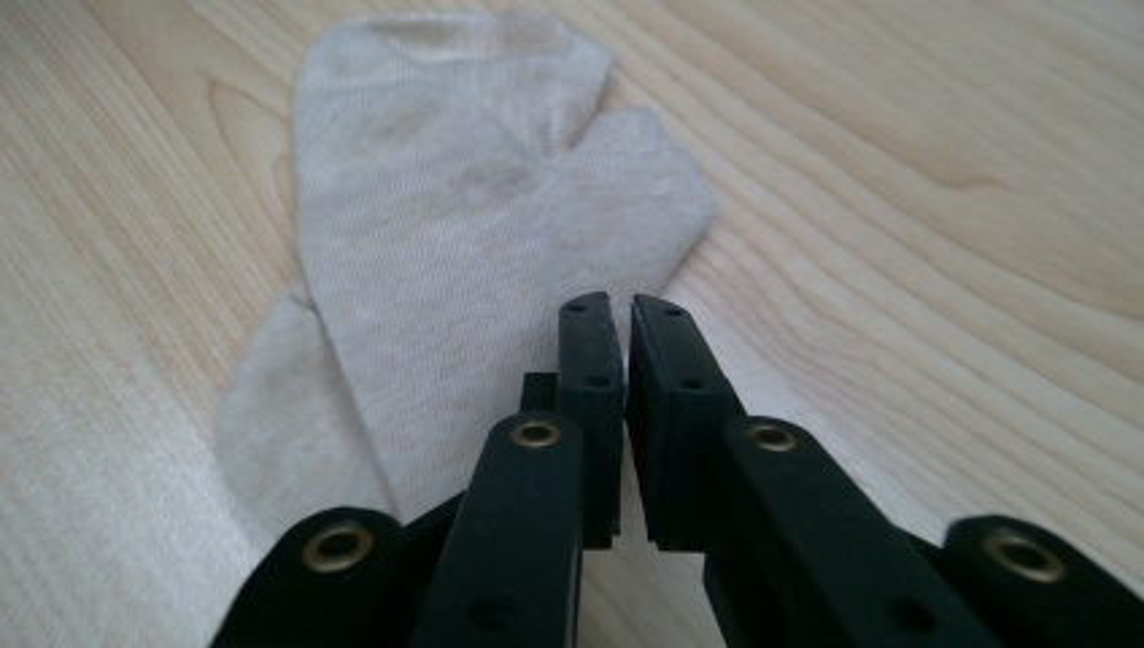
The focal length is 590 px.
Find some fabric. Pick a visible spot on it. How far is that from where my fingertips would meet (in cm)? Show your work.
Where the fingertips would meet: pixel (617, 357), depth ≈ 11.2 cm
Fabric: pixel (495, 201), depth ≈ 11.7 cm
Ahead = object depth - fingertip depth = 11.7 - 11.2 = 0.5 cm
Right of the fingertips ≈ -2.4 cm
Down from the fingertips ≈ -3.1 cm
Straight-line distance = sqrt(ahead^2 + right^2 + down^2) = sqrt(0.5^2 + (-2.4)^2 + (-3.1)^2) = 4.0 cm
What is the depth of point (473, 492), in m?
0.063
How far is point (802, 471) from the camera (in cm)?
6.6
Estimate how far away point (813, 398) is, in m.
0.120
